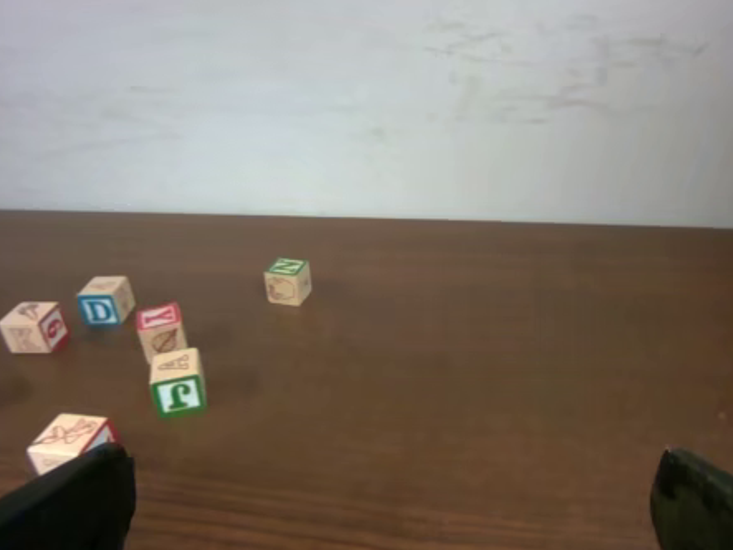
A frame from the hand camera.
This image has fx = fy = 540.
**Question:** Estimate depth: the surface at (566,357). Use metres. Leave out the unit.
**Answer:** 0.395

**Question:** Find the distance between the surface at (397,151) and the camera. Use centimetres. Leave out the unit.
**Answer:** 59.5

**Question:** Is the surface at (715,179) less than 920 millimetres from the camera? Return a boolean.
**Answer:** true

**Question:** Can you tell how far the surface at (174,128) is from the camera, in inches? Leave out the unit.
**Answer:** 24.5

